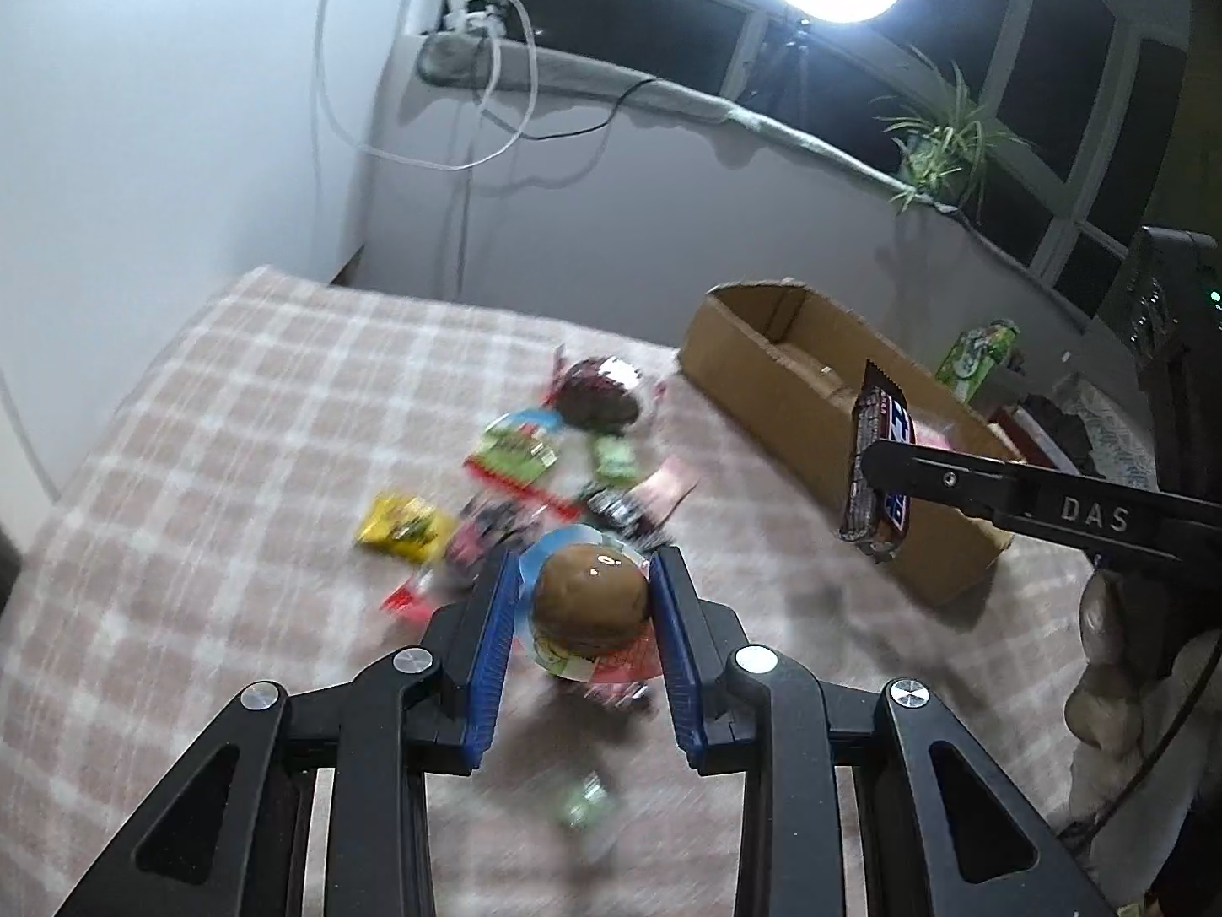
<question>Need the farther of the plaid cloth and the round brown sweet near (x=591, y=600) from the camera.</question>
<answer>the plaid cloth</answer>
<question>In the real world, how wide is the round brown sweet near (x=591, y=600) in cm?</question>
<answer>approx. 2.5 centimeters</answer>
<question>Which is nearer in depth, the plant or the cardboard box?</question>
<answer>the cardboard box</answer>
